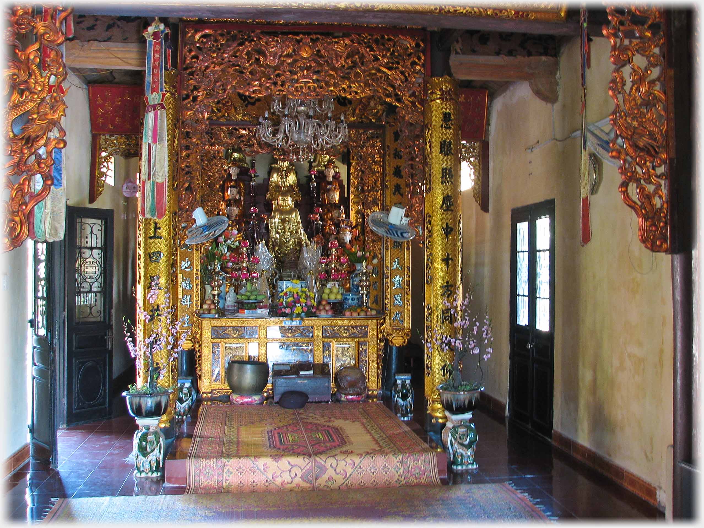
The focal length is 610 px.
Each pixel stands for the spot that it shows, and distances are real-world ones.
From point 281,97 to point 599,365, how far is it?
4351 millimetres

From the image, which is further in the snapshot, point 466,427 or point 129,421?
point 129,421

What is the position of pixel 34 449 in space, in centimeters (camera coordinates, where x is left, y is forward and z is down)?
(266, 513, 155)

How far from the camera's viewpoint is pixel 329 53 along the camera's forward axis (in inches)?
204

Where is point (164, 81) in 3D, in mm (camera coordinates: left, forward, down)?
(1559, 5090, -1521)

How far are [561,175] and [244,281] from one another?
4156mm

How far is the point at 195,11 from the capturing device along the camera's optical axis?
4332 mm

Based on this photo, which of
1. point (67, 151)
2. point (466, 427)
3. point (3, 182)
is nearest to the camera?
point (3, 182)

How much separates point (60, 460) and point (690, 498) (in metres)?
4.60

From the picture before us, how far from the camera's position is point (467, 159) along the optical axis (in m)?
7.25

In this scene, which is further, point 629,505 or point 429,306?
point 429,306

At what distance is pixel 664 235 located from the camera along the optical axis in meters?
2.93

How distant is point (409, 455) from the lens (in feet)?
15.4

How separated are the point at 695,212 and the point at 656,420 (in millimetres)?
1862

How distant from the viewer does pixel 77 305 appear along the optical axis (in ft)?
21.8

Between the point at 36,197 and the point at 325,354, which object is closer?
the point at 36,197

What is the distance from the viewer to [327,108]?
21.8ft

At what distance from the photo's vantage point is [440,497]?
4.21 metres

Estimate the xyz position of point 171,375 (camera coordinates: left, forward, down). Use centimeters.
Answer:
(153, 521, 95)

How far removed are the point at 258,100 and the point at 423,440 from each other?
183 inches

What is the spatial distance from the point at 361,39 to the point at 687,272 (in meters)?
3.42

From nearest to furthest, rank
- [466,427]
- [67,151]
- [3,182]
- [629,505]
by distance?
[3,182] → [629,505] → [466,427] → [67,151]

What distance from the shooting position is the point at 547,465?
4.98 m
